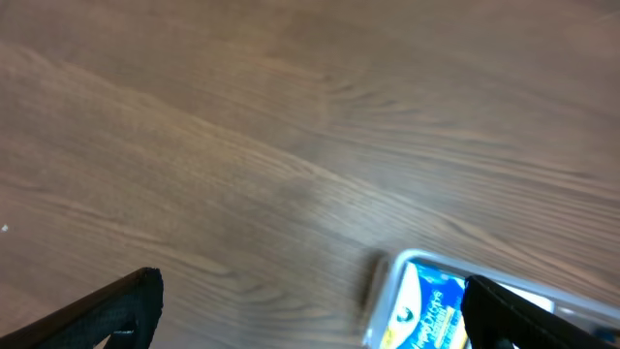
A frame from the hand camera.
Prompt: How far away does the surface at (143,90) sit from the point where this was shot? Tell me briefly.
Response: It's roughly 0.424 m from the lens.

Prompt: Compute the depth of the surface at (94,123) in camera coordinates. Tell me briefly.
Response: Maybe 0.416 m.

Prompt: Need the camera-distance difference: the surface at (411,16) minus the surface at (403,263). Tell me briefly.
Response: 0.105 m more distance.

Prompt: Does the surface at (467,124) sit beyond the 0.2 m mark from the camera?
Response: yep

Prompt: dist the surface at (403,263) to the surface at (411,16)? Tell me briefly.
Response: About 0.339 m.

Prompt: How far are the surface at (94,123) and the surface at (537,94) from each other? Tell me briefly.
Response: Approximately 0.599 m.

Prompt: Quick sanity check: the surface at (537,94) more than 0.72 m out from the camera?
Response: nope

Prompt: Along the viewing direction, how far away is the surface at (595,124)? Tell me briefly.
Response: Close to 0.417 m.

